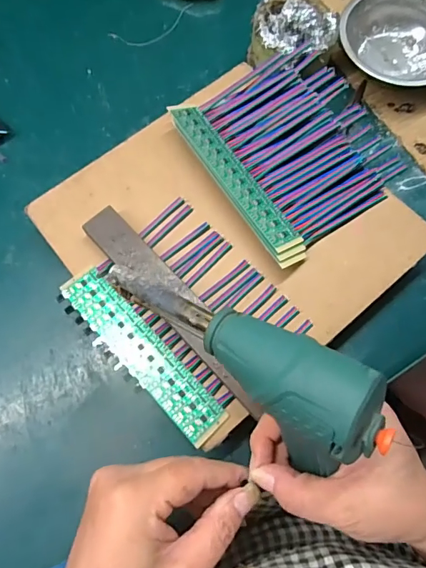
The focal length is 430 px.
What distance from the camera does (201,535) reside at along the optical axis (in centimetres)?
24.4

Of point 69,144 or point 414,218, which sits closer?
point 414,218

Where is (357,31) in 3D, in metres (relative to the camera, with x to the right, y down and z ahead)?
(0.160, -0.281, 0.459)

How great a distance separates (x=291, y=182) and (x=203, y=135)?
89mm

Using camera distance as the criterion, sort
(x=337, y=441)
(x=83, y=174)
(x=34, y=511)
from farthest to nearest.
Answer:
(x=83, y=174) > (x=34, y=511) > (x=337, y=441)

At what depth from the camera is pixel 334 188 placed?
0.377 meters

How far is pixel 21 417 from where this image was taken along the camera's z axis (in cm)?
37.1

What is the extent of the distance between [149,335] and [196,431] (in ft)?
0.264

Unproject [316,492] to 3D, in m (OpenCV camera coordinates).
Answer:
(0.057, 0.114, 0.247)

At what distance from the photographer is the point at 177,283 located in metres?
0.344

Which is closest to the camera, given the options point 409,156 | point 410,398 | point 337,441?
point 337,441

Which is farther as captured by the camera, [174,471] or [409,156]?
[409,156]

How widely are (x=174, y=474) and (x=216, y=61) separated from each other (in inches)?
16.60

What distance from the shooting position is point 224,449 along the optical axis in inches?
13.05

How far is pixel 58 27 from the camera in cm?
49.6

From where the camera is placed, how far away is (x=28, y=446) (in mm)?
365

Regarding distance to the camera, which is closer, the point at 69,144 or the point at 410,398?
the point at 69,144

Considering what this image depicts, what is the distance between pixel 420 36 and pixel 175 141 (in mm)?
303

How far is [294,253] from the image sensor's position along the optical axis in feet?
1.149

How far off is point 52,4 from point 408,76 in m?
0.426

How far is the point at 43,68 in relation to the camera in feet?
1.564

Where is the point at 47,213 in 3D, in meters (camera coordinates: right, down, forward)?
(-0.145, -0.063, 0.382)

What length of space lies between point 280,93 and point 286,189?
0.099 meters
